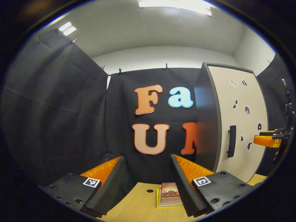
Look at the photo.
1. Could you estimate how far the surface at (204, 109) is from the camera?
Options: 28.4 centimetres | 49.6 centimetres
49.6 centimetres
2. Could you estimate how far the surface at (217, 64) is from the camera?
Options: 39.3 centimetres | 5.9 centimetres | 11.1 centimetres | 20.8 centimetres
39.3 centimetres
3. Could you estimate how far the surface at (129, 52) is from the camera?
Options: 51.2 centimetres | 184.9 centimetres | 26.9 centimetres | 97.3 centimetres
184.9 centimetres
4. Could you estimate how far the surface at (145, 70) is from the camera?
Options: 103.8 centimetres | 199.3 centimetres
103.8 centimetres
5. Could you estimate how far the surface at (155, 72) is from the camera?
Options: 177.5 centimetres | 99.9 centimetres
99.9 centimetres
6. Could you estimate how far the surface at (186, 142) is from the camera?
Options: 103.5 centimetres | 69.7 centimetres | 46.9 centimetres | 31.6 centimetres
69.7 centimetres
